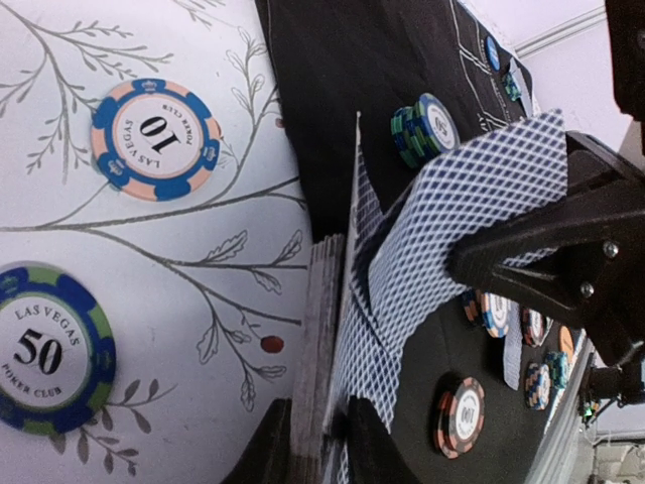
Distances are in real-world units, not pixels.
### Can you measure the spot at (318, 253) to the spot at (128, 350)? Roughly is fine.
Roughly 7 cm.

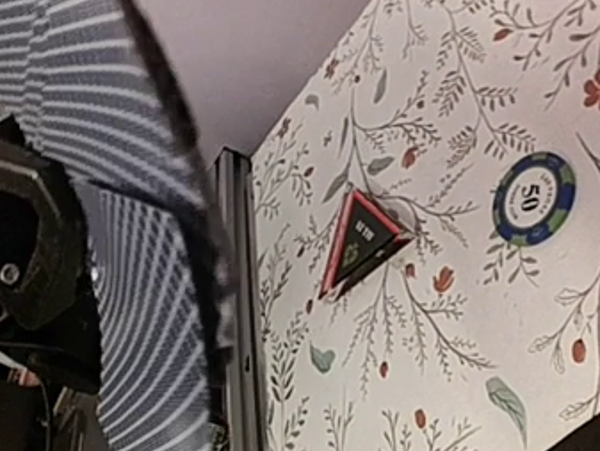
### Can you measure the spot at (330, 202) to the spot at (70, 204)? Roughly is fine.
Roughly 25 cm.

